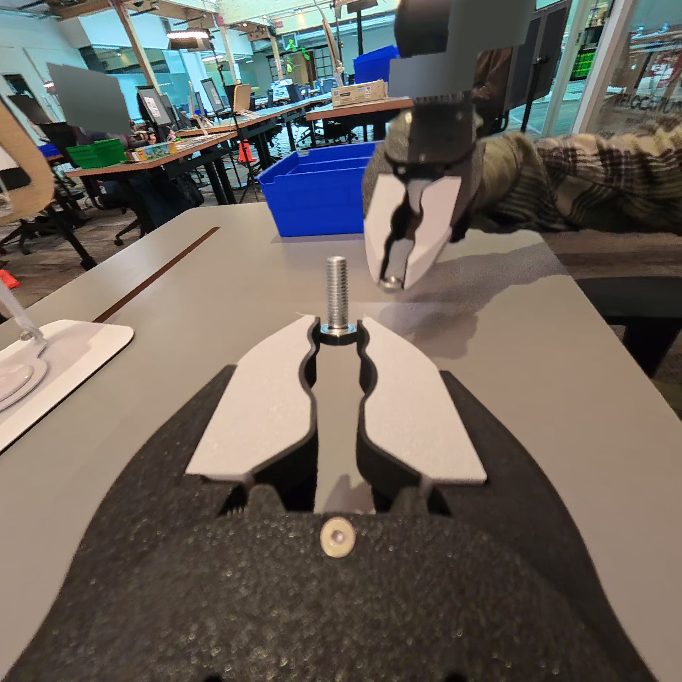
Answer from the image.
Operator: Looking at this photo, what's the depth of pixel <376, 116> (feet)? Reply in plain English.
Robot: Seen from the camera, pixel <376, 116> lies at a depth of 4.9 feet.
Operator: Looking at this photo, what's the depth of pixel <148, 182> (feet)? Reply in plain English.
Robot: Seen from the camera, pixel <148, 182> lies at a depth of 8.2 feet.
Operator: Looking at this photo, what's the depth of pixel <538, 264> (feet)? Reply in plain English.
Robot: Seen from the camera, pixel <538, 264> lies at a depth of 1.2 feet.
Operator: Looking at this photo, what's the depth of pixel <483, 397> (feet)? Reply in plain English.
Robot: Seen from the camera, pixel <483, 397> lies at a depth of 0.7 feet.
Operator: Looking at this photo, what's the depth of pixel <248, 90> (feet)? Reply in plain English.
Robot: Seen from the camera, pixel <248, 90> lies at a depth of 9.9 feet.
